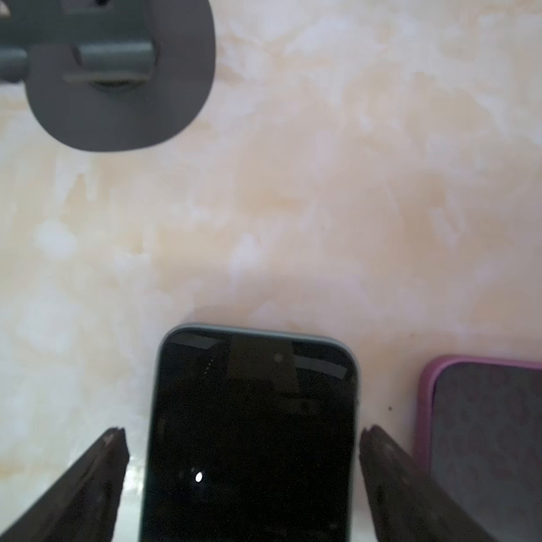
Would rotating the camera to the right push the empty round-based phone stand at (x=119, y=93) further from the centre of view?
yes

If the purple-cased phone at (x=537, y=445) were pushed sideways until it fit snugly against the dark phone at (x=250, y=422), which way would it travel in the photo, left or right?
left

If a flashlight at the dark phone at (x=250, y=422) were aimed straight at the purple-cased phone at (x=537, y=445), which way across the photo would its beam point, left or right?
right

